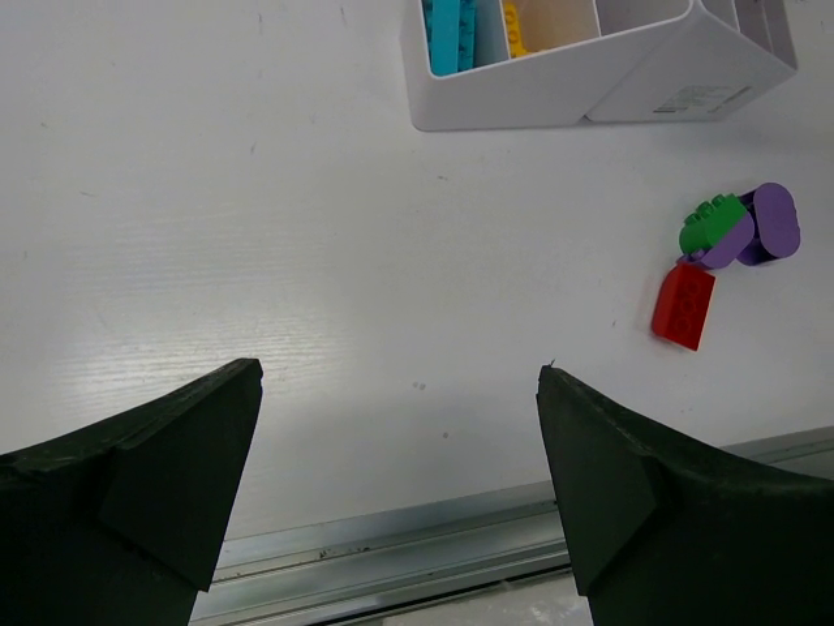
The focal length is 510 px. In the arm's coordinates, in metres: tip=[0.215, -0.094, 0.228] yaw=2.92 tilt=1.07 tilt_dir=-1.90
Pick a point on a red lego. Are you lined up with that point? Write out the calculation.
Red lego: at (684, 296)
Going straight down, the gripper lands at: (349, 395)
Offset right in the picture ≈ 0.257 m
Offset up in the picture ≈ 0.078 m
Picture right, in the arm's axes = (cos(yaw), sin(yaw)) = (cos(2.92), sin(2.92)) = (-0.976, 0.220)
Picture up, in the arm's axes = (-sin(yaw), cos(yaw)) = (-0.220, -0.976)
Move = offset right × picture right + offset up × picture up = 0.257 × (-0.976, 0.220) + 0.078 × (-0.220, -0.976) = (-0.268, -0.020) m
Goal = tip + move = (0.215, -0.094) + (-0.268, -0.020) = (-0.053, -0.114) m
Distance to move = √((-0.268)² + (-0.020)²) = 0.269 m
Lined up (within 0.02 m)? 0.269 ≥ 0.02, so no
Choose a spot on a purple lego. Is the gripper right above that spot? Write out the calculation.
Purple lego: at (772, 205)
Going straight down, the gripper lands at: (349, 395)
Offset right in the picture ≈ 0.333 m
Offset up in the picture ≈ 0.155 m
Picture right, in the arm's axes = (cos(yaw), sin(yaw)) = (cos(2.92), sin(2.92)) = (-0.976, 0.220)
Picture up, in the arm's axes = (-sin(yaw), cos(yaw)) = (-0.220, -0.976)
Move = offset right × picture right + offset up × picture up = 0.333 × (-0.976, 0.220) + 0.155 × (-0.220, -0.976) = (-0.359, -0.078) m
Goal = tip + move = (0.215, -0.094) + (-0.359, -0.078) = (-0.144, -0.172) m
Distance to move = √((-0.359)² + (-0.078)²) = 0.367 m
Lined up (within 0.02 m)? 0.367 ≥ 0.02, so no
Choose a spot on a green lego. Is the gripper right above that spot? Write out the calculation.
Green lego: at (713, 221)
Going straight down, the gripper lands at: (349, 395)
Offset right in the picture ≈ 0.279 m
Offset up in the picture ≈ 0.138 m
Picture right, in the arm's axes = (cos(yaw), sin(yaw)) = (cos(2.92), sin(2.92)) = (-0.976, 0.220)
Picture up, in the arm's axes = (-sin(yaw), cos(yaw)) = (-0.220, -0.976)
Move = offset right × picture right + offset up × picture up = 0.279 × (-0.976, 0.220) + 0.138 × (-0.220, -0.976) = (-0.303, -0.073) m
Goal = tip + move = (0.215, -0.094) + (-0.303, -0.073) = (-0.088, -0.167) m
Distance to move = √((-0.303)² + (-0.073)²) = 0.312 m
Lined up (within 0.02 m)? 0.312 ≥ 0.02, so no
